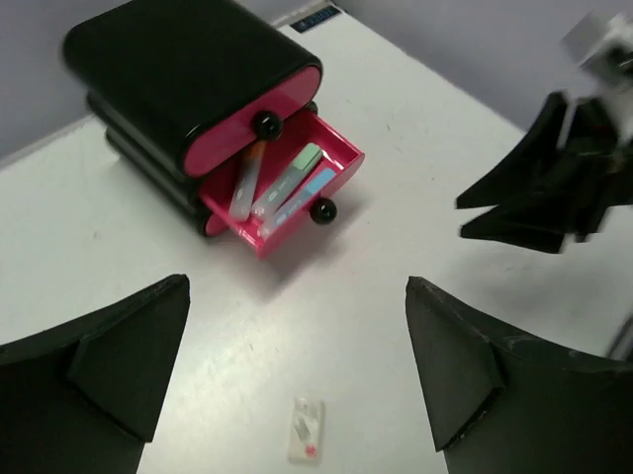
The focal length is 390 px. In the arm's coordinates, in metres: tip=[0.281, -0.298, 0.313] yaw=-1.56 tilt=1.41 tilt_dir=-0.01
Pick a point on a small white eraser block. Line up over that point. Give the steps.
Small white eraser block: at (306, 430)
Where the gripper would land: (272, 398)
Offset right in the image ≈ 0.036 m
Offset up in the image ≈ -0.029 m
Image right, in the arm's axes = (cos(yaw), sin(yaw)) = (cos(-1.56), sin(-1.56)) = (0.011, -1.000)
Image up, in the arm's axes = (-sin(yaw), cos(yaw)) = (1.000, 0.011)
Move = offset right · image right + offset up · image up = 0.036 · (0.011, -1.000) + (-0.029) · (1.000, 0.011) = (-0.029, -0.036) m
Goal = tip + move = (0.281, -0.298) + (-0.029, -0.036) = (0.252, -0.334) m
Distance to move = √((-0.029)² + (-0.036)²) = 0.046 m
Lined up already (within 0.02 m)? 0.046 ≥ 0.02, so no
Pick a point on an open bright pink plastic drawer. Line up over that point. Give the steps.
Open bright pink plastic drawer: at (287, 222)
Where the gripper would land: (272, 398)
Offset right in the image ≈ 0.005 m
Offset up in the image ≈ 0.159 m
Image right, in the arm's axes = (cos(yaw), sin(yaw)) = (cos(-1.56), sin(-1.56)) = (0.011, -1.000)
Image up, in the arm's axes = (-sin(yaw), cos(yaw)) = (1.000, 0.011)
Move = offset right · image right + offset up · image up = 0.005 · (0.011, -1.000) + 0.159 · (1.000, 0.011) = (0.159, -0.003) m
Goal = tip + move = (0.281, -0.298) + (0.159, -0.003) = (0.440, -0.301) m
Distance to move = √(0.159² + (-0.003)²) = 0.159 m
Lined up already (within 0.02 m)? 0.159 ≥ 0.02, so no
